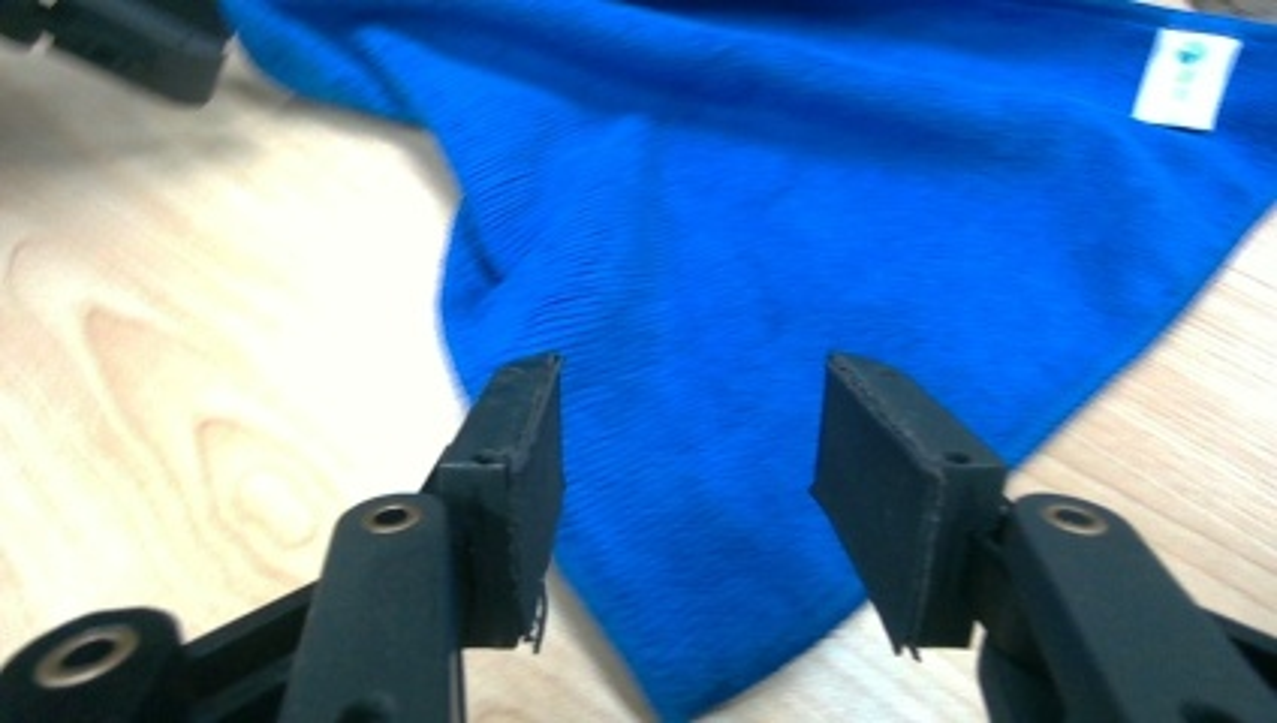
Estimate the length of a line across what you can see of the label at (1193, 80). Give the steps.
Physical span ≈ 2.5 cm
Endpoints: (1145, 66), (1223, 90)
Span in the image = √((1223 − 1145)² + (90 − 66)²) = 82 px
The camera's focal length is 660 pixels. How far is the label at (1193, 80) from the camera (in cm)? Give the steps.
Depth = focal length × physical span / span in the image = 660 × 2.5 / 82 = 20.1 cm
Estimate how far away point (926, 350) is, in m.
0.16
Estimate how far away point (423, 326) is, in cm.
17.5
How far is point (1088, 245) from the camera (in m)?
0.18
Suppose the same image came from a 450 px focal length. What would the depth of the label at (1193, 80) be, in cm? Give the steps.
Depth = focal length × physical span / span in the image = 450 × 2.5 / 82 = 13.7 cm
